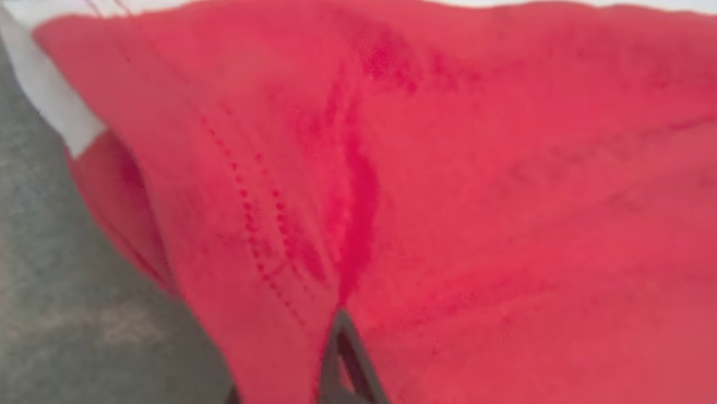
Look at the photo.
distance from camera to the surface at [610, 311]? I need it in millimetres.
Approx. 178 mm.
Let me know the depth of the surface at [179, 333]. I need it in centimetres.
Approx. 12.7 cm.
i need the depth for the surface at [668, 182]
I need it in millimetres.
Approx. 186 mm.
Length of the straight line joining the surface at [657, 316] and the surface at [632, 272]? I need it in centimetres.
Approx. 1.8 cm.
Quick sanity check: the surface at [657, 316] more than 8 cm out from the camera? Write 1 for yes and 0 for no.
1
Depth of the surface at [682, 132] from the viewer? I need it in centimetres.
Approx. 18.6 cm.
